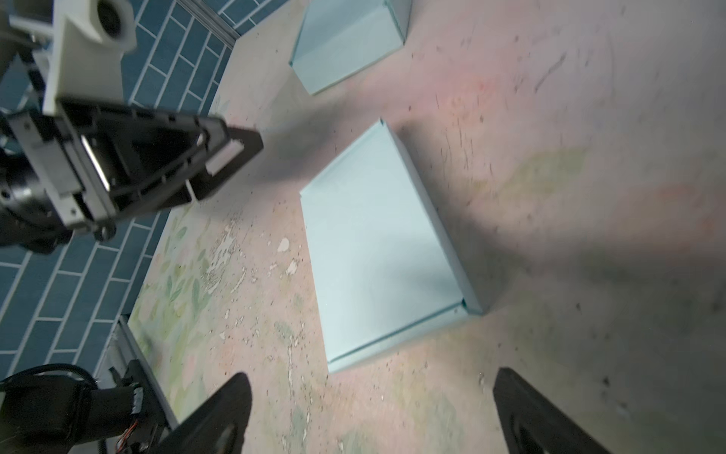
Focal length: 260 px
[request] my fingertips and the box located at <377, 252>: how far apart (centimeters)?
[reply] Approximately 8.9 centimeters.
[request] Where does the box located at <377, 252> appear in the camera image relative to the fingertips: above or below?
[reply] Above.
